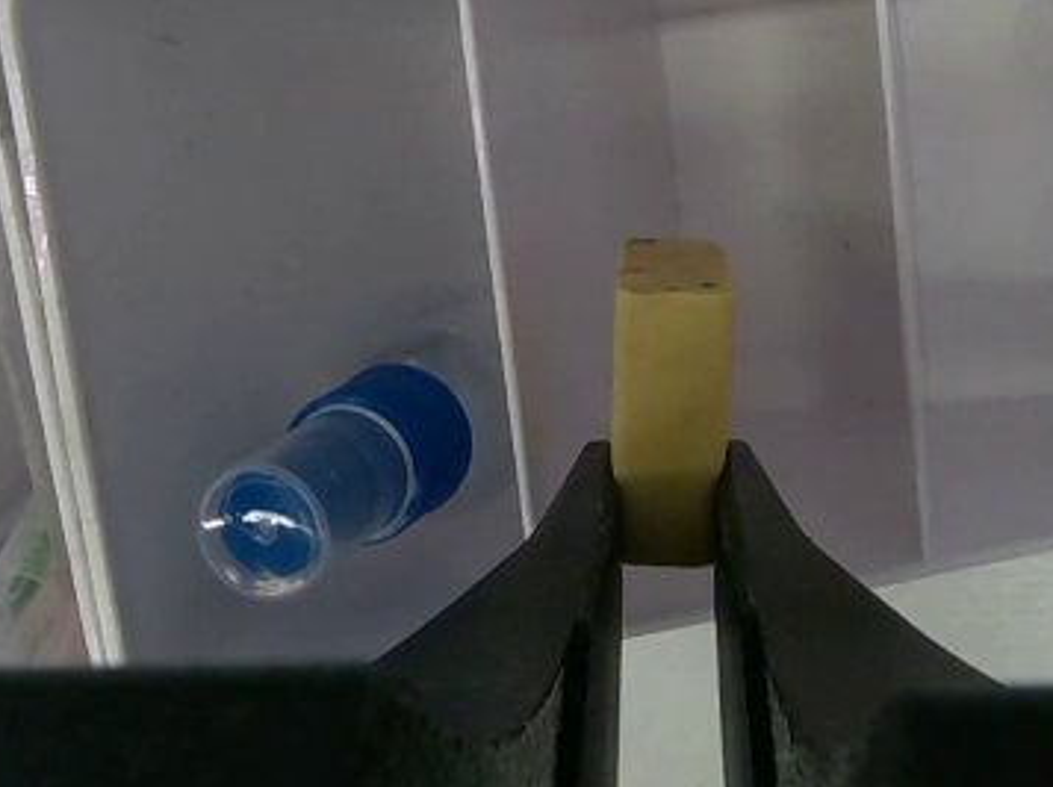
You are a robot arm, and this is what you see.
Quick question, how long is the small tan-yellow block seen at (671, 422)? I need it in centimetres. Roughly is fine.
4 centimeters
